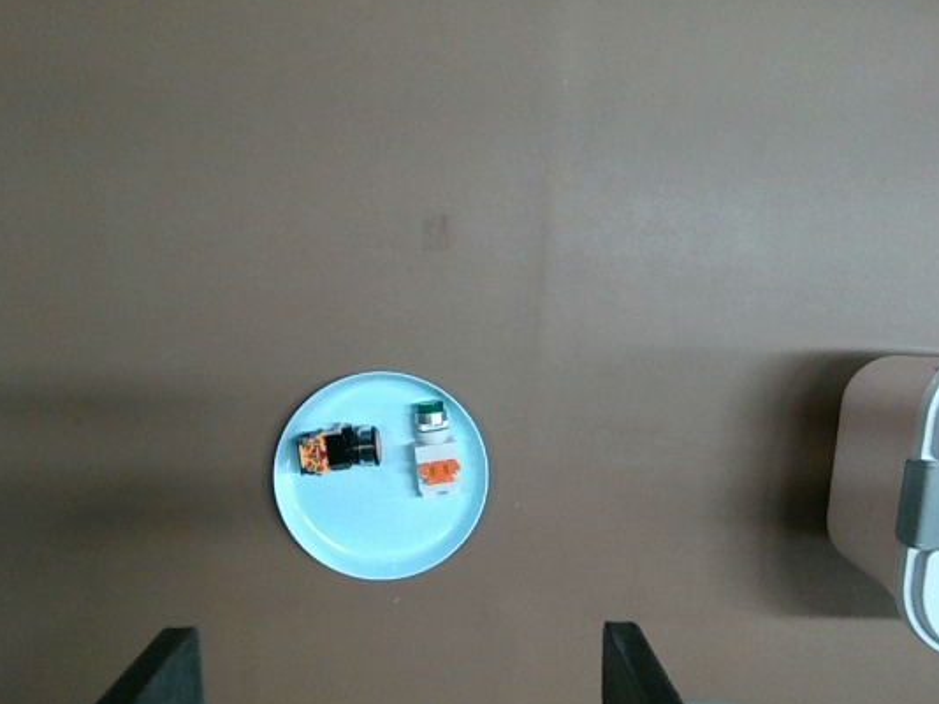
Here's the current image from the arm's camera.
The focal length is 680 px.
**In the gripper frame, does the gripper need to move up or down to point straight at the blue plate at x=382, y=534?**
down

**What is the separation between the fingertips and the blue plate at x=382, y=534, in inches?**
17.7

